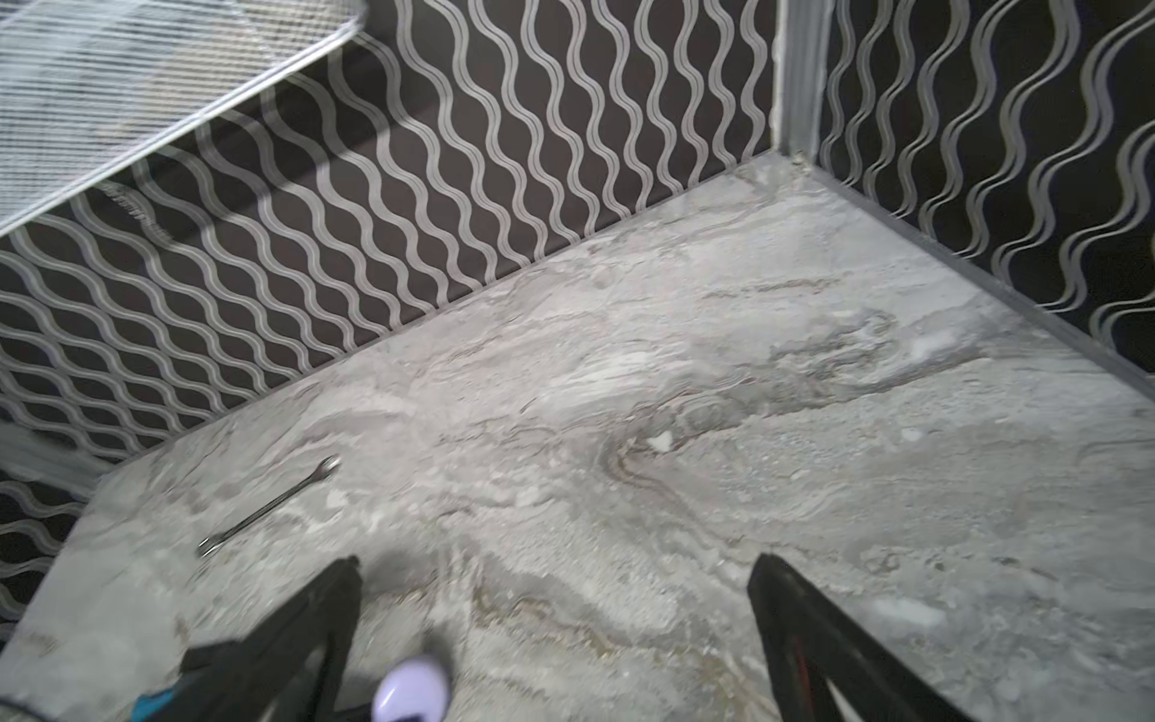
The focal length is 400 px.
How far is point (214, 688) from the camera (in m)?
0.060
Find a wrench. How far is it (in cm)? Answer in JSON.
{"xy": [331, 462], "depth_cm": 48.4}
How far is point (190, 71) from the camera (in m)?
0.293
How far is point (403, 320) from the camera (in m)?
0.633
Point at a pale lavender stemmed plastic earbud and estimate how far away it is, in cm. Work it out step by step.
Location: (411, 695)
Edge pixels: (378, 688), (449, 688)
Span in the image = 449 - 378 = 71 px
Actual span ~ 4.8 cm
Distance = focal length * actual span / span in the image = 400 * 4.8 / 71 = 27.0 cm
